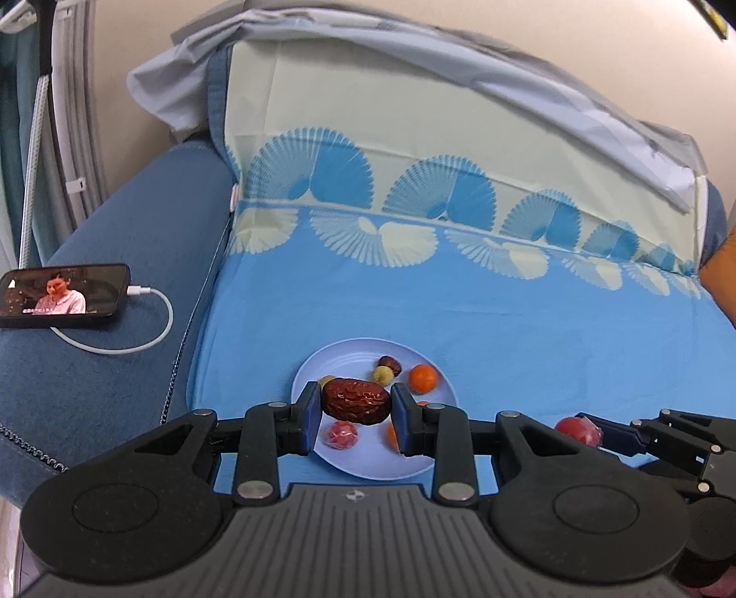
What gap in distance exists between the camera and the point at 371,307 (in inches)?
22.05

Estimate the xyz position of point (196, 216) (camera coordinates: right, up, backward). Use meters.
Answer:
(-0.246, 0.136, -0.465)

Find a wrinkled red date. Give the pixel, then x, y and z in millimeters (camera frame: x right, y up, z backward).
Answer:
[355, 406], at (-1, -40, -134)

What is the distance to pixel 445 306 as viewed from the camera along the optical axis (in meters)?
0.59

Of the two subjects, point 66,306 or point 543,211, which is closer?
point 66,306

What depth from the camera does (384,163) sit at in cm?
68.0

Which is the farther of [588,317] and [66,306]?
[588,317]

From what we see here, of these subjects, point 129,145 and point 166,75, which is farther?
point 129,145

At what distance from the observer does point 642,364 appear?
533mm

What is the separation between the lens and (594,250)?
85.4 centimetres

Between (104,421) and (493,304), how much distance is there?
24.27 inches

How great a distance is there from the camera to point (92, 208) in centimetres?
73.6

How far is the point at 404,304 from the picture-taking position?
1.895ft

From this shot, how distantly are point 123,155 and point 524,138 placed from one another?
1.08 m

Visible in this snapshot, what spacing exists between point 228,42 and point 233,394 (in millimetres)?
666

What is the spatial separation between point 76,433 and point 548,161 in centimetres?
98.1

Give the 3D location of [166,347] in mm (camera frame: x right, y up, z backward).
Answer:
(-211, -45, -331)

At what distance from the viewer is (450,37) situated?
1.878ft
